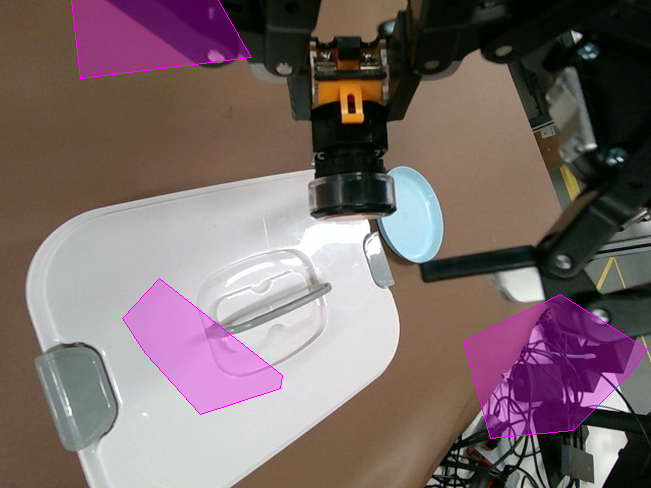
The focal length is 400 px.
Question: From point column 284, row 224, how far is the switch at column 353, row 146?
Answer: About 0.243 m.

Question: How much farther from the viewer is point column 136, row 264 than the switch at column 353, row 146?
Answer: About 0.147 m.

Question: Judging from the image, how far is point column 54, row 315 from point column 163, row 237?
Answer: About 0.090 m.

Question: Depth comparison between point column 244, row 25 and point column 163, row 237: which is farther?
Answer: Point column 163, row 237.

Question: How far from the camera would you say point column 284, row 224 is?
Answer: About 0.383 m.

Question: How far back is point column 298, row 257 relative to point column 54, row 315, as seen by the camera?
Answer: About 0.133 m.

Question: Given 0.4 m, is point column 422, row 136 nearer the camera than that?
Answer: No.

